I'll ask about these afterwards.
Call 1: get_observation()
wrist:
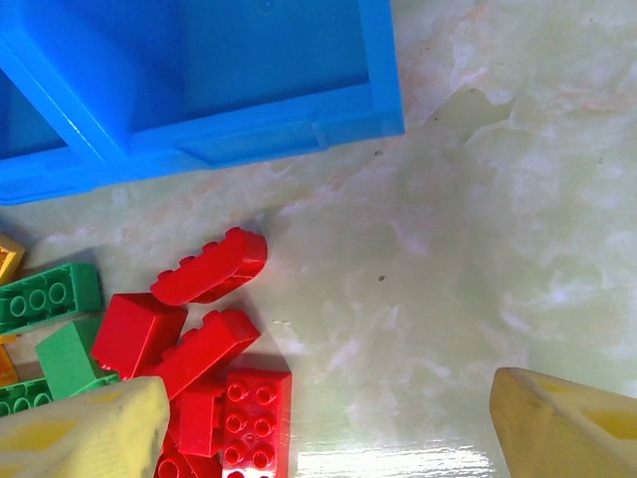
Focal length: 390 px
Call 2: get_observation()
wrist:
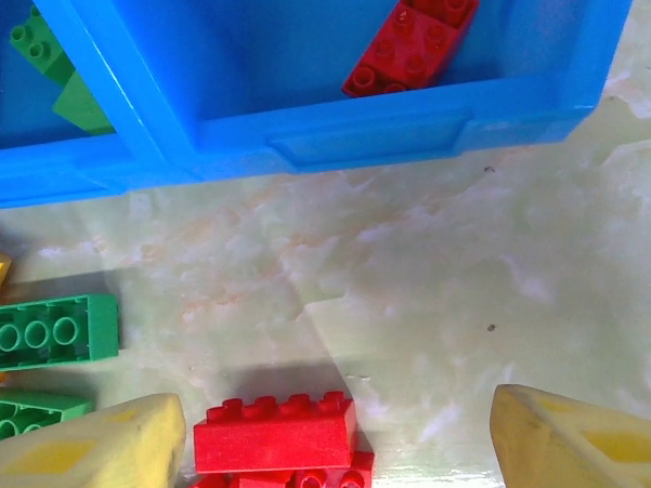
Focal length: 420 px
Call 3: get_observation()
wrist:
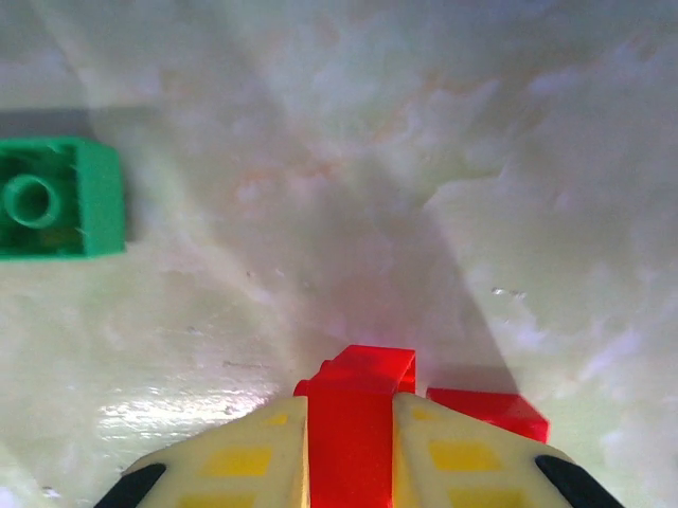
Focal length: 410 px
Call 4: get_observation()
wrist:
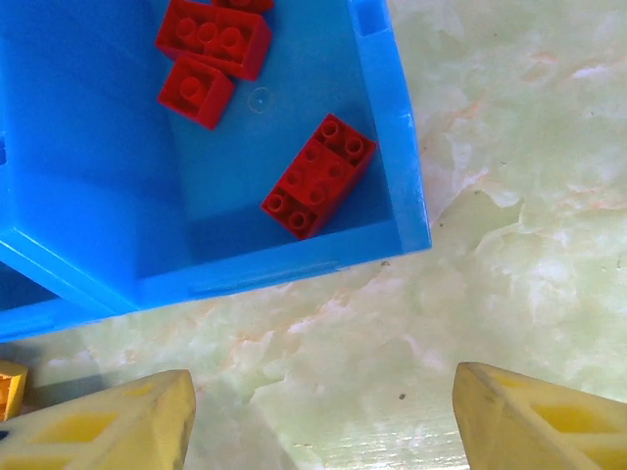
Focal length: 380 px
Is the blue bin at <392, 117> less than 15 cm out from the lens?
yes
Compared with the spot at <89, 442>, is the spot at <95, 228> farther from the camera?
yes
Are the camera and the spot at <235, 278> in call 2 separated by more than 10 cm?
yes
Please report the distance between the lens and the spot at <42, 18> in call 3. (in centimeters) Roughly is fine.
About 12 cm from the camera.
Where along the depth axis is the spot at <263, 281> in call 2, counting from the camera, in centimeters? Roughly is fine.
The spot at <263, 281> in call 2 sits about 21 cm away.
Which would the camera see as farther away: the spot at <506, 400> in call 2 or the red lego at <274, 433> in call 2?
The red lego at <274, 433> in call 2 is the farther one.
